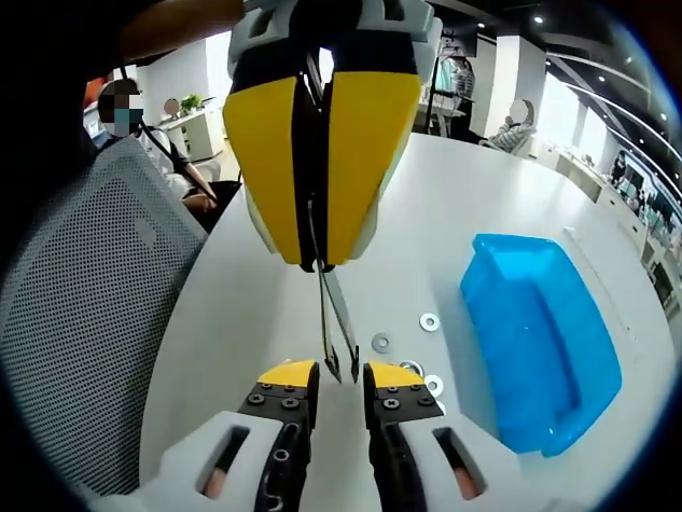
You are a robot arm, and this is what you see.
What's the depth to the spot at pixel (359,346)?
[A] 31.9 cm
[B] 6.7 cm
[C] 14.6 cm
C
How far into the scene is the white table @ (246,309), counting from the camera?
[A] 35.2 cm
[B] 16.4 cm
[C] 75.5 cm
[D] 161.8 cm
B
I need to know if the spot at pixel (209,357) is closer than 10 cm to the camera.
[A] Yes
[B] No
B
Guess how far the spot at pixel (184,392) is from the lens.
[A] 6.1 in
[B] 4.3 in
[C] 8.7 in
B
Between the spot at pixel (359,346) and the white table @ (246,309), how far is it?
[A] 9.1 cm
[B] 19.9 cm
A
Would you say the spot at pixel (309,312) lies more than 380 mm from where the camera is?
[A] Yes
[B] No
B
